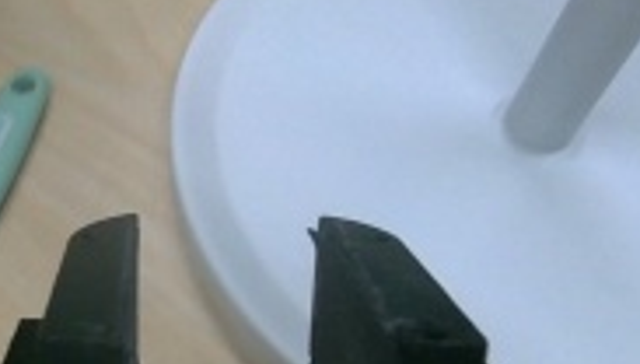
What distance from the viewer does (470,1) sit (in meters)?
0.263

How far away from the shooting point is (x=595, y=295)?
0.670 ft

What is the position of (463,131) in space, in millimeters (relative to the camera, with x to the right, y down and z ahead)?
(39, -14, 230)

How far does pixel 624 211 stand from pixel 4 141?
6.72 inches

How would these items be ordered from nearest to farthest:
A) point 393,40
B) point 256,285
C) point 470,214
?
point 256,285 → point 470,214 → point 393,40

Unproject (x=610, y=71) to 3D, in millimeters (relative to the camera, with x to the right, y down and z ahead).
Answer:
(69, -26, 206)

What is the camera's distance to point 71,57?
0.243 metres

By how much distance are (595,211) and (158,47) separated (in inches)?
5.46

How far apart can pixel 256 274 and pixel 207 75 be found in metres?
0.069

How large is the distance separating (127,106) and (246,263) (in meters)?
0.073

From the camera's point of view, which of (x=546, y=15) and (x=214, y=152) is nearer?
(x=214, y=152)

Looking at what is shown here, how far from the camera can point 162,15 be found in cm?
25.9

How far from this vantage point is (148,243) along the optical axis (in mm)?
206

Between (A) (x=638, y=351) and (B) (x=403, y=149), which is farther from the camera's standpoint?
(B) (x=403, y=149)

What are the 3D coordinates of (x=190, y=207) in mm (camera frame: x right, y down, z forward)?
(-35, 7, 201)

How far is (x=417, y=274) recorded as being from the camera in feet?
0.300

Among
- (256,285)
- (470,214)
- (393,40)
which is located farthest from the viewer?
(393,40)

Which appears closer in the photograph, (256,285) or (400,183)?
(256,285)

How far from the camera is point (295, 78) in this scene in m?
0.234

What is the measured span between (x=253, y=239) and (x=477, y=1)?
117 millimetres

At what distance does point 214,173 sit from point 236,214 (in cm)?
1.5

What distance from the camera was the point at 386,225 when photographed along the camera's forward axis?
0.208m

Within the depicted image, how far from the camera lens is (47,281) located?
0.638 feet
